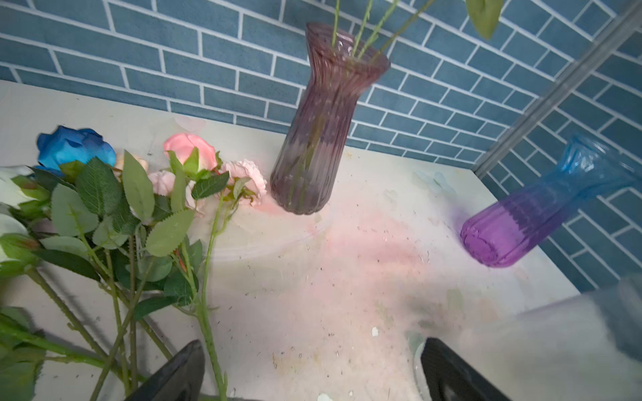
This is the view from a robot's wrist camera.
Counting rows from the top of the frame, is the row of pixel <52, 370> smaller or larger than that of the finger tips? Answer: Larger.
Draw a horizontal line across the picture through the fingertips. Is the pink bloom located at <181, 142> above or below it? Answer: Above.
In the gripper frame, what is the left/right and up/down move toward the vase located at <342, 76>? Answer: Right by 3.0 cm, up by 10.3 cm.
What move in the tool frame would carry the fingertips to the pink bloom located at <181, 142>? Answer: Left by 16.7 cm, up by 3.6 cm, forward by 23.0 cm.
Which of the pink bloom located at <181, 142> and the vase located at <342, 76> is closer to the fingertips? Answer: The vase.
